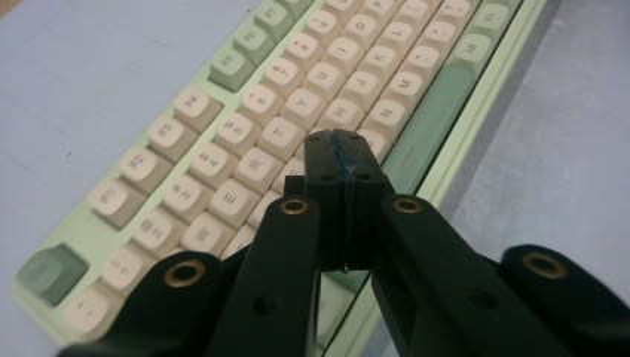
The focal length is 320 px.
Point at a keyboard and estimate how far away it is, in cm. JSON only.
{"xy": [388, 70], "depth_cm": 16.1}
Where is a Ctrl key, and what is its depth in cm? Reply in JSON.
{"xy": [51, 272], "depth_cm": 13.0}
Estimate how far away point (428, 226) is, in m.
0.072
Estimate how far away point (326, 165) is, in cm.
9.6
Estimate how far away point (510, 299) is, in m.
0.053
